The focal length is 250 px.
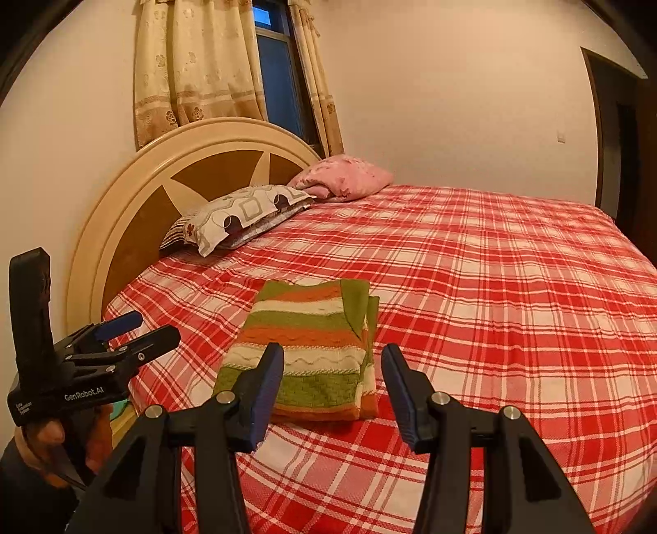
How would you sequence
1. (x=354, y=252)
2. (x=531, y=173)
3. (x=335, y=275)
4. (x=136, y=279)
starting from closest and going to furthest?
(x=335, y=275) → (x=354, y=252) → (x=136, y=279) → (x=531, y=173)

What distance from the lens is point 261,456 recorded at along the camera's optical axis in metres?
0.237

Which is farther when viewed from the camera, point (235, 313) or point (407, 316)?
point (235, 313)

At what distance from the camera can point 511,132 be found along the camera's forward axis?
53.78 inches

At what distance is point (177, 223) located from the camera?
794 mm

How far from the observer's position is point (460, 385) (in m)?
0.274

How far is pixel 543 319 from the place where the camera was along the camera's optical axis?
12.73 inches

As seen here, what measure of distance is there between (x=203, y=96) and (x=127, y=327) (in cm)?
121.0

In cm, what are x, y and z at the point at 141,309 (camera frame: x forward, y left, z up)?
(56.5, 54.0, -7.3)

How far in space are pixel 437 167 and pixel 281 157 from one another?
4.050ft

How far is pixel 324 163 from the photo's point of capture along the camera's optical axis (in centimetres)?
131.7

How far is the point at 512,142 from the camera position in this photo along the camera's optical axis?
4.594 ft

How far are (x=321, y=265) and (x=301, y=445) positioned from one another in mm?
444

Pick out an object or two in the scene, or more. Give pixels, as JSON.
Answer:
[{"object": "curtained window", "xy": [271, 78]}]

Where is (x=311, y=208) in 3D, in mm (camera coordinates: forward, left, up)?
(1093, 88, 332)

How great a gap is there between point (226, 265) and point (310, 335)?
483mm

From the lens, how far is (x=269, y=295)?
457 mm

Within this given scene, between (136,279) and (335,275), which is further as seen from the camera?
(136,279)
